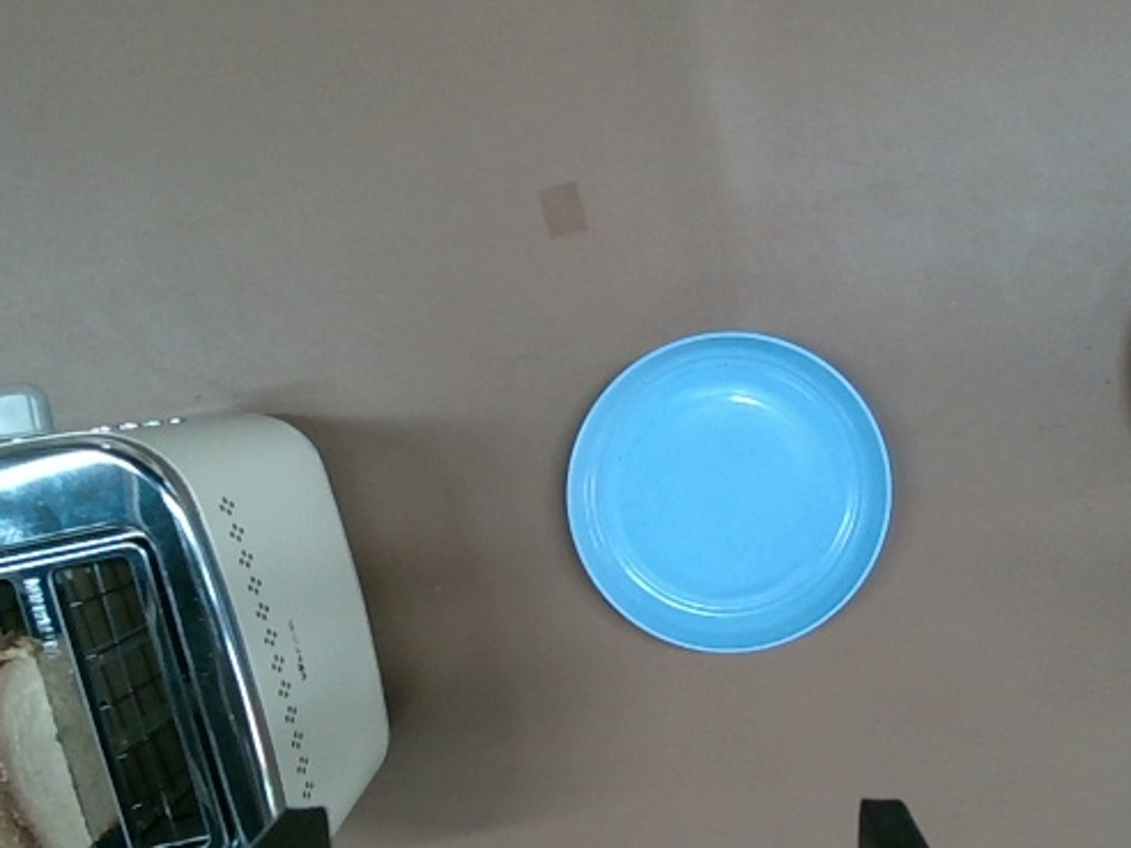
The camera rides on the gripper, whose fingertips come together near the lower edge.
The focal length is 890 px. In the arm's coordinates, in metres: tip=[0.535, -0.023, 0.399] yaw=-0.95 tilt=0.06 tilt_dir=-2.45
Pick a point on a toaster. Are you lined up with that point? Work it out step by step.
Toaster: pixel (168, 550)
Where the gripper would land: (639, 492)
Offset right in the image ≈ -0.202 m
Offset up in the image ≈ 0.007 m (measured parallel to the ground, though from here the point appears below the landing spot)
Image right, in the arm's axes = (cos(yaw), sin(yaw)) = (cos(-0.95), sin(-0.95)) = (0.582, -0.813)
Image up, in the arm's axes = (-sin(yaw), cos(yaw)) = (0.813, 0.582)
Move = offset right * image right + offset up * image up = -0.202 * (0.582, -0.813) + 0.007 * (0.813, 0.582) = (-0.112, 0.168) m
Goal = tip + move = (0.535, -0.023) + (-0.112, 0.168) = (0.423, 0.145) m
Distance to move = sqrt((-0.112)^2 + 0.168^2) = 0.202 m
Lined up (within 0.02 m)? 0.202 >= 0.02, so no
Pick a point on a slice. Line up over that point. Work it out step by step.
Slice: pixel (24, 757)
Where the gripper would land: (639, 492)
Offset right in the image ≈ -0.252 m
Offset up in the image ≈ -0.073 m
Image right, in the arm's axes = (cos(yaw), sin(yaw)) = (cos(-0.95), sin(-0.95)) = (0.582, -0.813)
Image up, in the arm's axes = (-sin(yaw), cos(yaw)) = (0.813, 0.582)
Move = offset right * image right + offset up * image up = -0.252 * (0.582, -0.813) + (-0.073) * (0.813, 0.582) = (-0.206, 0.162) m
Goal = tip + move = (0.535, -0.023) + (-0.206, 0.162) = (0.329, 0.139) m
Distance to move = sqrt((-0.206)^2 + 0.162^2) = 0.262 m
Lined up to begin with (within 0.02 m)? 0.262 >= 0.02, so no
